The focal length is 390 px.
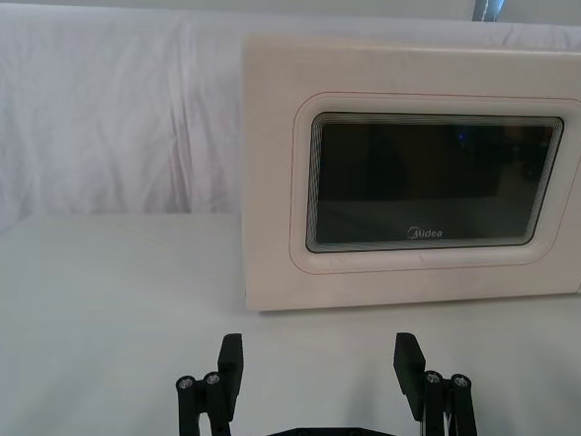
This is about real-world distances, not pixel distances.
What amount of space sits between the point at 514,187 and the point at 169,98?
510 millimetres

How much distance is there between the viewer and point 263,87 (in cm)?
28.3

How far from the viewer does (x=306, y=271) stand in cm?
35.5

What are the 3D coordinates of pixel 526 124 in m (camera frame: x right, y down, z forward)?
(0.203, -0.081, 0.331)

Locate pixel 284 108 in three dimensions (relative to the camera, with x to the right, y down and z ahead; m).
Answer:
(-0.005, -0.082, 0.291)

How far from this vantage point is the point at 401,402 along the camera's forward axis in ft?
0.959

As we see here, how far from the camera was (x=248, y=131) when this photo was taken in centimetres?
29.5

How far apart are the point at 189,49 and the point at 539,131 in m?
0.496

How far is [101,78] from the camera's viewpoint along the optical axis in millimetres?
606

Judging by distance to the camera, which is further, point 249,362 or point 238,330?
point 238,330

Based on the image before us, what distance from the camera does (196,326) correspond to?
1.223 feet

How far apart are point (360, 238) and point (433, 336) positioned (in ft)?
0.372

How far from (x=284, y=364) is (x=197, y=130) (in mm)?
444

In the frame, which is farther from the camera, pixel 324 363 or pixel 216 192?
pixel 216 192

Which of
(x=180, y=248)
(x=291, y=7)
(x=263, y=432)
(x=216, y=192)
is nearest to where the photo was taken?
(x=263, y=432)

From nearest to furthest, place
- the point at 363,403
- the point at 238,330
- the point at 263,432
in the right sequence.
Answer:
the point at 263,432, the point at 363,403, the point at 238,330

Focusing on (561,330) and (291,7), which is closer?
(561,330)

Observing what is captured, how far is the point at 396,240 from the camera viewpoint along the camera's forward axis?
36.5cm

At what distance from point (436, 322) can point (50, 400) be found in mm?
332

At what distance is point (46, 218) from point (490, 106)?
2.007 feet

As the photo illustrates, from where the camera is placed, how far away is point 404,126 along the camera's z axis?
12.52 inches

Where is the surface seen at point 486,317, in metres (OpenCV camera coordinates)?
(0.195, 0.099, 0.385)

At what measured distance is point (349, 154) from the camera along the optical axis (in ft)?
1.056
